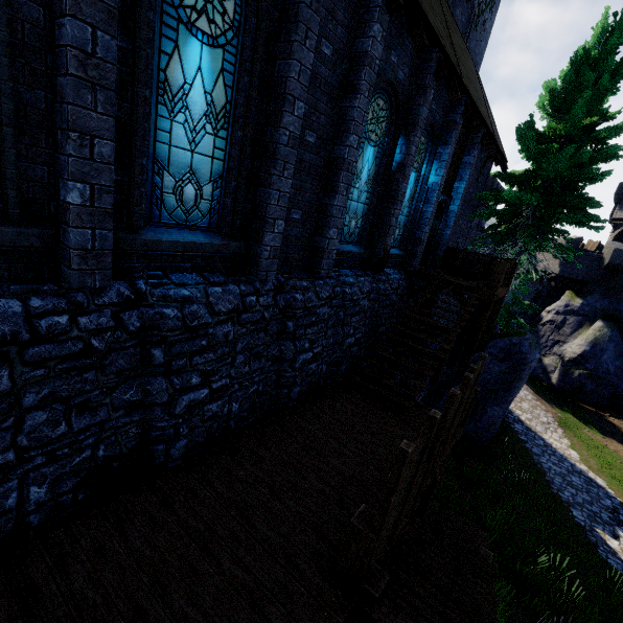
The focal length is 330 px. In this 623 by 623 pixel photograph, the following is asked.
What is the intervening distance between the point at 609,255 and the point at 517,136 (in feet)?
65.3

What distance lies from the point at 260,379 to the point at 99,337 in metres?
3.34

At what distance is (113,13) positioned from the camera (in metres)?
3.42

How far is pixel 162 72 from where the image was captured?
4380mm

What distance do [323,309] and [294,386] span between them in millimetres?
1925

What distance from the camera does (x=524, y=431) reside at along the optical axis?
62.3 ft

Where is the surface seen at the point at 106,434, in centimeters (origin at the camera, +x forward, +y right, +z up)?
(460, -283, -169)

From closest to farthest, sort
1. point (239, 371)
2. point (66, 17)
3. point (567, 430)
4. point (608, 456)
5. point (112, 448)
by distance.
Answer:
point (66, 17) < point (112, 448) < point (239, 371) < point (608, 456) < point (567, 430)

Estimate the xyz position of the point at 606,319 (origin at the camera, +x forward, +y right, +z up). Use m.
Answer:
(26.13, 23.27, -0.64)

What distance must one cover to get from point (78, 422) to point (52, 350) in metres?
1.06

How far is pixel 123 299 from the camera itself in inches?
180

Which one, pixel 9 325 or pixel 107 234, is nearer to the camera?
pixel 9 325

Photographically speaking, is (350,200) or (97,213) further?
(350,200)

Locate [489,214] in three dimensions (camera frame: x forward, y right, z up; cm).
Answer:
(1541, 821, 444)

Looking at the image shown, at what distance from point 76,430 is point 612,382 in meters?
32.4

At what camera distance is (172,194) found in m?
5.01

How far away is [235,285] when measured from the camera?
596 cm

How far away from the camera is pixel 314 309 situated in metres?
7.69

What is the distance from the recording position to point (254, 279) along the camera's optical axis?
258 inches

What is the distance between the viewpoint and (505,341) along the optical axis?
14088mm

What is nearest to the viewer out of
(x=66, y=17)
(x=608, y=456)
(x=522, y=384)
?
(x=66, y=17)

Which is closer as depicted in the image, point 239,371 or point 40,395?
point 40,395

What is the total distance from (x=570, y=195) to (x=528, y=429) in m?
13.0
